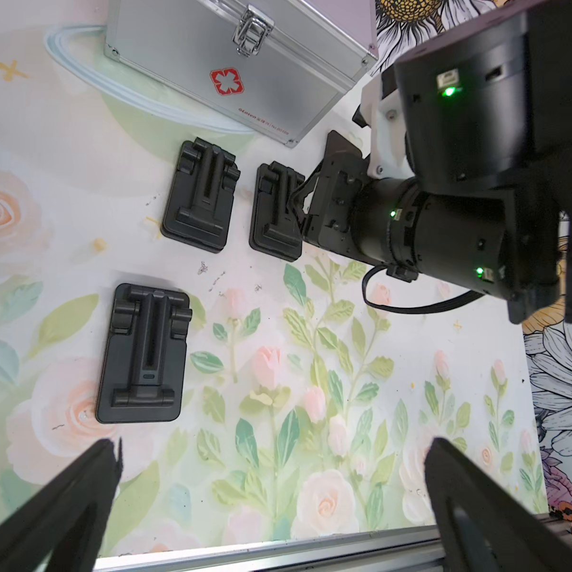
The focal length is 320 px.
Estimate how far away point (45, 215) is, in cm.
28.7
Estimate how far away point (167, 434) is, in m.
0.297
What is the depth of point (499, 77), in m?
0.123
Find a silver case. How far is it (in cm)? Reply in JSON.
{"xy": [172, 38], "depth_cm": 32.6}
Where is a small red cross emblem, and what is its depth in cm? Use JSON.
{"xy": [226, 78], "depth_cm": 36.8}
